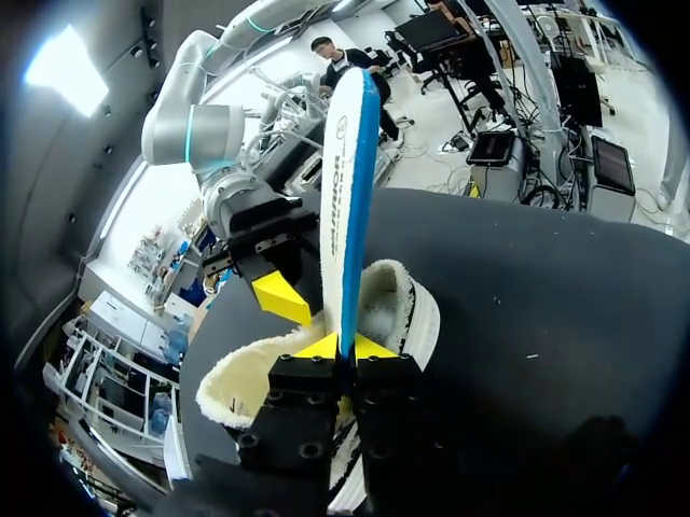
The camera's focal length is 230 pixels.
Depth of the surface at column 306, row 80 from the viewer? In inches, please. 49.4 inches, roughly.
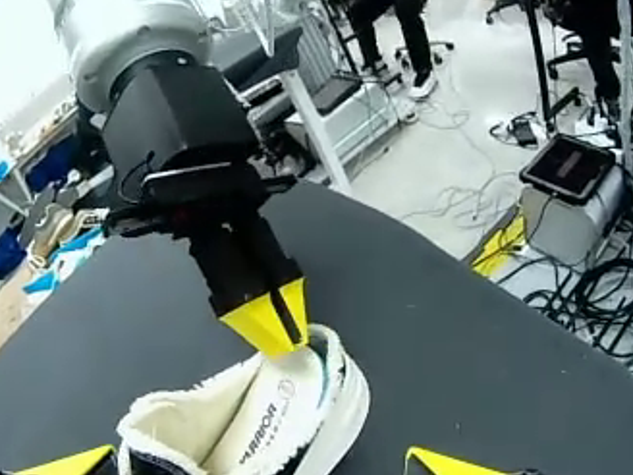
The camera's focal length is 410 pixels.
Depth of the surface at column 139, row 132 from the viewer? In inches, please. 8.1 inches, roughly.
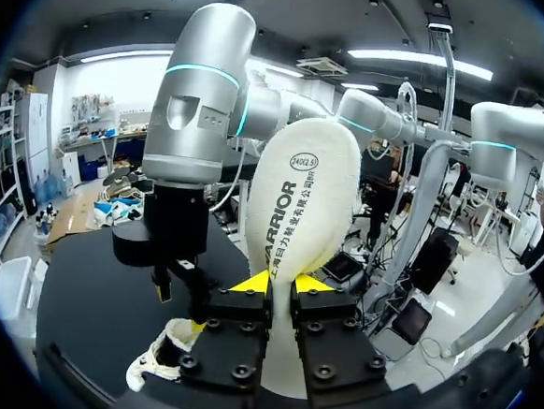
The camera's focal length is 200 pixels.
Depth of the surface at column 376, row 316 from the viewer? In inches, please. 37.4 inches, roughly.
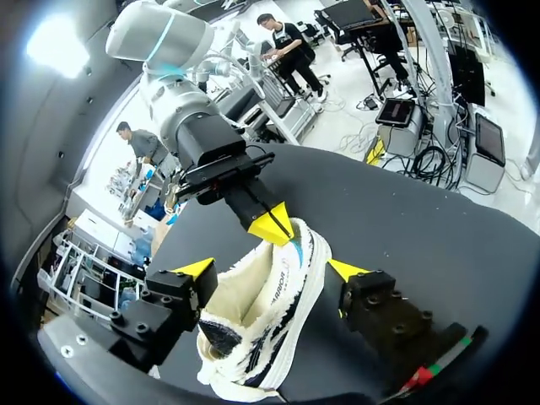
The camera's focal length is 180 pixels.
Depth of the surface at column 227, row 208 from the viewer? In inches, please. 15.4 inches, roughly.
